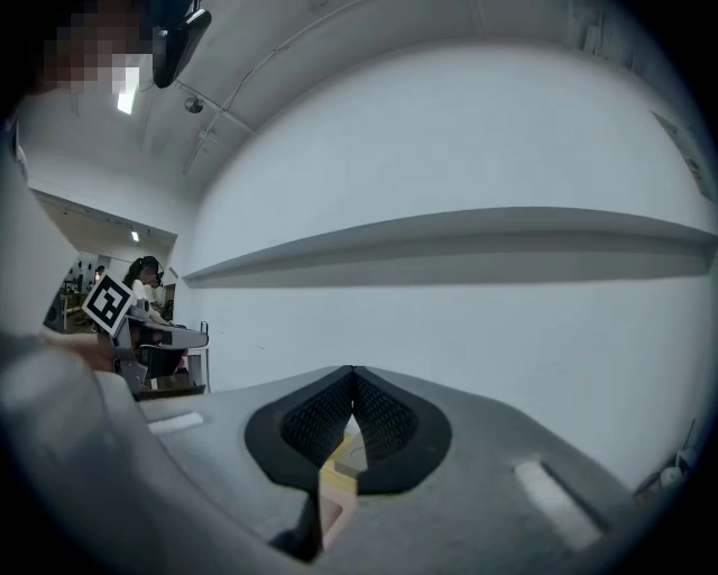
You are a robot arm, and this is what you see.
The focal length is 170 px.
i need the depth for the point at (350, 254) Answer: 672 millimeters
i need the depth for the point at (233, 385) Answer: 1016 millimeters
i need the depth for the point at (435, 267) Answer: 510 millimeters
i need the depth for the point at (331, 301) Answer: 685 millimeters
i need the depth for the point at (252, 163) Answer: 1065 millimeters
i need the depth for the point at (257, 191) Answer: 870 millimeters
